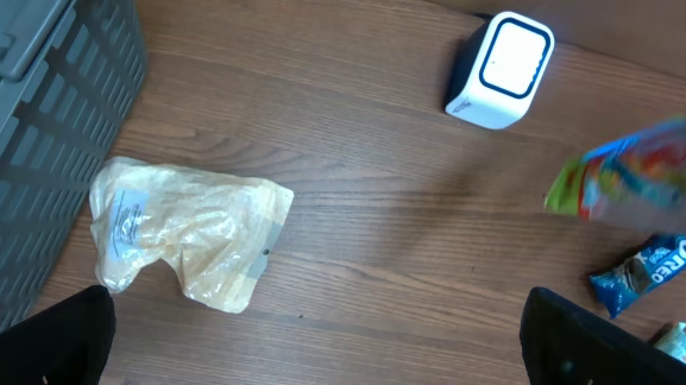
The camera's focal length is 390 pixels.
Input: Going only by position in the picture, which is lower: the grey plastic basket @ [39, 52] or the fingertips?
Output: the fingertips
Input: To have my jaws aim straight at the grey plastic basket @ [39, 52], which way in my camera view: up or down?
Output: up
